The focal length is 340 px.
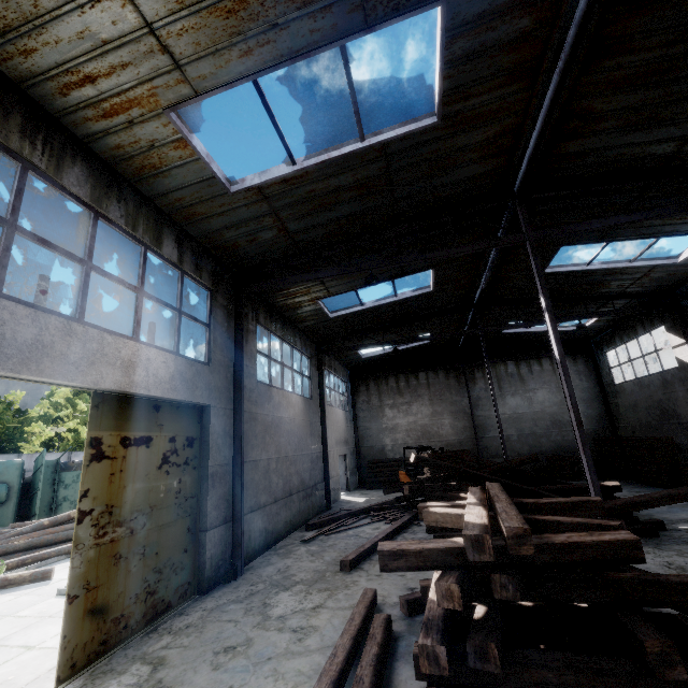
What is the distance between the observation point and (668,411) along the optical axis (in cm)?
1611

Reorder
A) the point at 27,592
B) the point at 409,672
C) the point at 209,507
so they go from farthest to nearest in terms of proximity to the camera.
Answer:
the point at 27,592 → the point at 209,507 → the point at 409,672

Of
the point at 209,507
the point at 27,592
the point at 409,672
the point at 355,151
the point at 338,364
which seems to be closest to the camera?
the point at 409,672

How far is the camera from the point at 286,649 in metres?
4.92

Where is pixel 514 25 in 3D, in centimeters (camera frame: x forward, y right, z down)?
(523, 259, -485)

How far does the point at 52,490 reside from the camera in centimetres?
1673

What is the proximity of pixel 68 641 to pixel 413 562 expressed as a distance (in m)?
4.85

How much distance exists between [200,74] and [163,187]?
97.8 inches

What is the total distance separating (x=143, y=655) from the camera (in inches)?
200

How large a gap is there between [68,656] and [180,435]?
3510mm

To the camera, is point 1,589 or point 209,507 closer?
point 209,507

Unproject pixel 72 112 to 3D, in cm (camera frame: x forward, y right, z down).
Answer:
(527, -416, -355)

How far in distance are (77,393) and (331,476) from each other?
26.9 metres

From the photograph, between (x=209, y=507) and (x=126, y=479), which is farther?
(x=209, y=507)

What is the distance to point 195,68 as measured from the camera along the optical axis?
5.01m

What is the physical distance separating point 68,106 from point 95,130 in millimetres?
432

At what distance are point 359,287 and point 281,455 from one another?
257 inches

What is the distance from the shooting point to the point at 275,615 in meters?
5.97

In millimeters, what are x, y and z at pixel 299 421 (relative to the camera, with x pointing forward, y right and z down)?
(13805, -1790, 3128)

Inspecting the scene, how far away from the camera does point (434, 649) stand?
10.4 ft

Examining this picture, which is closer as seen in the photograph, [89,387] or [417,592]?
[89,387]

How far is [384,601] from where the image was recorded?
616 cm

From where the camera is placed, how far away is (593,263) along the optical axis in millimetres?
12898
